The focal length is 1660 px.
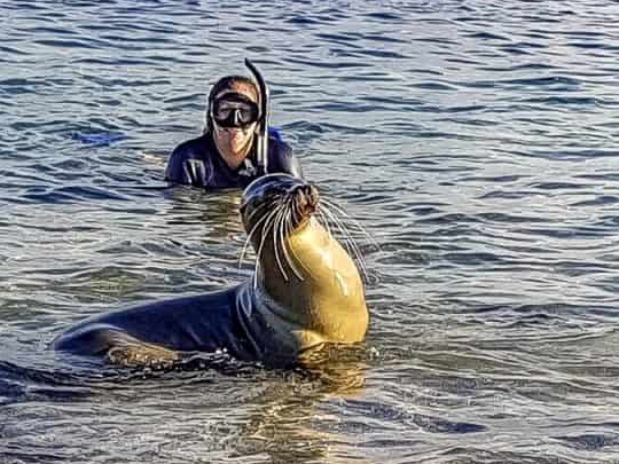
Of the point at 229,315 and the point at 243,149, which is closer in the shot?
the point at 229,315

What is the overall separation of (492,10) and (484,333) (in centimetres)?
1430

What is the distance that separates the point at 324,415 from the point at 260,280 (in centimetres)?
114

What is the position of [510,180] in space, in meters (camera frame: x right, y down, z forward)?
(1.24, -0.32, 10.31)

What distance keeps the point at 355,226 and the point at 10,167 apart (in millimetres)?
2572

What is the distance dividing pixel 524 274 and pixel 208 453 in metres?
3.22

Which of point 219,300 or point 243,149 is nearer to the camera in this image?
point 219,300

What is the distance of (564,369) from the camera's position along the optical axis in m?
6.29

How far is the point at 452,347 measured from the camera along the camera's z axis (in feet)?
21.5

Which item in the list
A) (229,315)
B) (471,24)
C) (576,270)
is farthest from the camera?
(471,24)

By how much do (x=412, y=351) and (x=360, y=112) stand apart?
6638 mm

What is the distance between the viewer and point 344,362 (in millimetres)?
6333

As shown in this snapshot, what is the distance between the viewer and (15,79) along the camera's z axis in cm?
1407

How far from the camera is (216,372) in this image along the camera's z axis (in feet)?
20.5

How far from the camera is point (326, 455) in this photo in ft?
16.6

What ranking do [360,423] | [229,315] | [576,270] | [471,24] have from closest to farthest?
[360,423] < [229,315] < [576,270] < [471,24]

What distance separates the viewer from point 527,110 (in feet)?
43.3

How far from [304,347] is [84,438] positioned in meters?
1.41

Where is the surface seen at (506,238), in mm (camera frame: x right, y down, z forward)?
(1021, 36, 8709)

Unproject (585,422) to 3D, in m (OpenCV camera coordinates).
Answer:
(0.90, 0.62, 5.50)

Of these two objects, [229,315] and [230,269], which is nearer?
[229,315]

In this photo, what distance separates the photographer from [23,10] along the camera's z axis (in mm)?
18982

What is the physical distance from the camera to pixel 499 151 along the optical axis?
1133 centimetres
